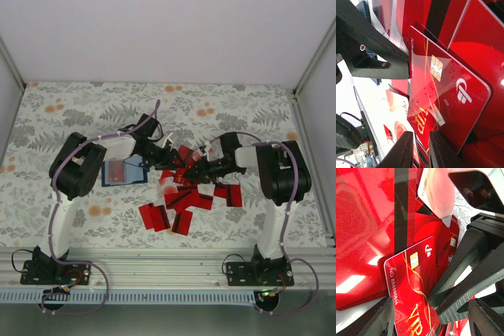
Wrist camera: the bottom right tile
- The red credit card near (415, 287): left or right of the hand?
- Left.
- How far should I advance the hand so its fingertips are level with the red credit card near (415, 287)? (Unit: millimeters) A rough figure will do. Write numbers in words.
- Twenty-two millimetres.
